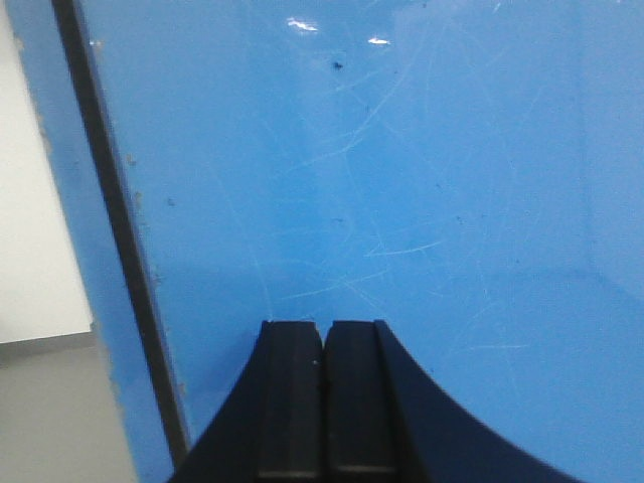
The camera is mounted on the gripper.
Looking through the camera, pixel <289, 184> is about 0.120 metres away.
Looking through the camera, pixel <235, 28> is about 0.113 metres away.
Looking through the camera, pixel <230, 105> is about 0.116 metres away.
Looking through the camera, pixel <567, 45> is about 0.124 metres away.
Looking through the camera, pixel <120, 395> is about 0.126 metres away.
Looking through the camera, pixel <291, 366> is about 0.095 metres away.
